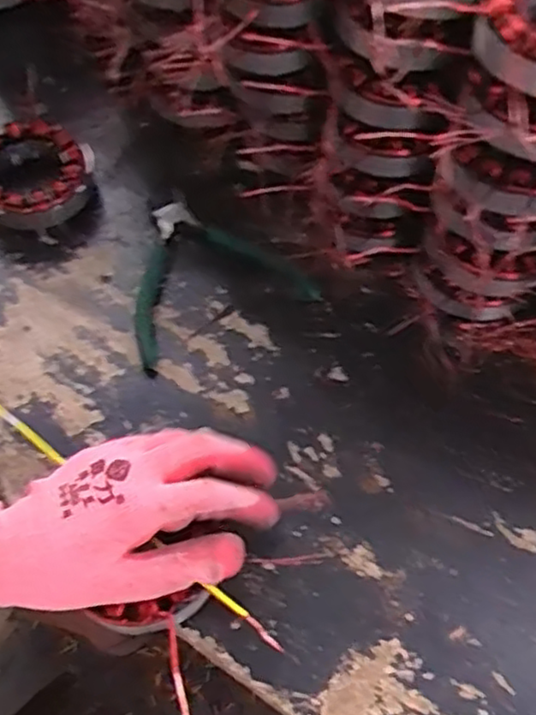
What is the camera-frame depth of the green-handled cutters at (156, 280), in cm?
49.7
